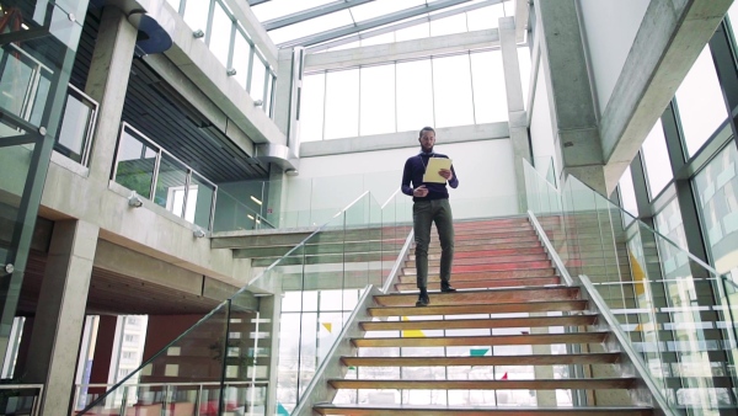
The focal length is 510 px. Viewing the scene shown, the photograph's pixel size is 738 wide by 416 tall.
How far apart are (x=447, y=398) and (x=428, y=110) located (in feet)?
30.4

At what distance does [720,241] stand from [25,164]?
23.9 feet

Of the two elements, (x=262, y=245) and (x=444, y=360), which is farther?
(x=262, y=245)

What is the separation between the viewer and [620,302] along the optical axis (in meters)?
3.91

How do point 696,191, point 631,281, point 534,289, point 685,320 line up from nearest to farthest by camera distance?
point 685,320, point 631,281, point 534,289, point 696,191

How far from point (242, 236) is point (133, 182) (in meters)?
2.80

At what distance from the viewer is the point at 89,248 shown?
709 cm

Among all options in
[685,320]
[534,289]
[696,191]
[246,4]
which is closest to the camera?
[685,320]

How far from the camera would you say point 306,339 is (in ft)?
13.3

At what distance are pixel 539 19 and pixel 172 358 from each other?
7.80 metres

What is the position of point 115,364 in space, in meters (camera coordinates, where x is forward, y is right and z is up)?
(17.66, -8.73, -5.39)

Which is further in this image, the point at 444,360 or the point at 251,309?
the point at 444,360

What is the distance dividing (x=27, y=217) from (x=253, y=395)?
2.51 m

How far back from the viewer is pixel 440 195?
4820 millimetres

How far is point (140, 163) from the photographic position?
8.57 meters

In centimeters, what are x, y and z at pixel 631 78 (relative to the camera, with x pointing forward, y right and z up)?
(536, 274, 136)

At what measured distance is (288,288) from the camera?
3.88 meters

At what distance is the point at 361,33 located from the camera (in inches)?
750

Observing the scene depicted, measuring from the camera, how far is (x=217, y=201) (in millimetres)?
10570

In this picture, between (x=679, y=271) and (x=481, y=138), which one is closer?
(x=679, y=271)

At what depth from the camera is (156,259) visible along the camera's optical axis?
31.8ft

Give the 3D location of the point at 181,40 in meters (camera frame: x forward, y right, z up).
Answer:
(11.09, -4.05, 3.62)

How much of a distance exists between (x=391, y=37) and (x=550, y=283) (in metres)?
14.8
